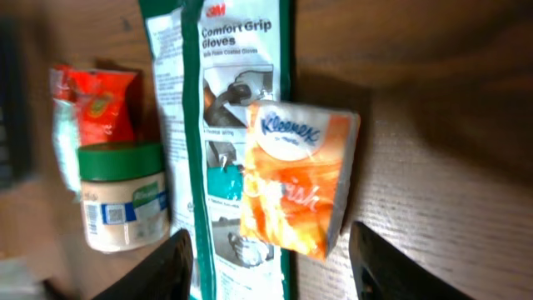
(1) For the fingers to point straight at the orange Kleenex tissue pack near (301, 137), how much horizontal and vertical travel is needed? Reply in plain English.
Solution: Correction is 1.7 cm to the right and 2.4 cm up.
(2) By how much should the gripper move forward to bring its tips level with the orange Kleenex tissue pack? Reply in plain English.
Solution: Approximately 4.6 cm.
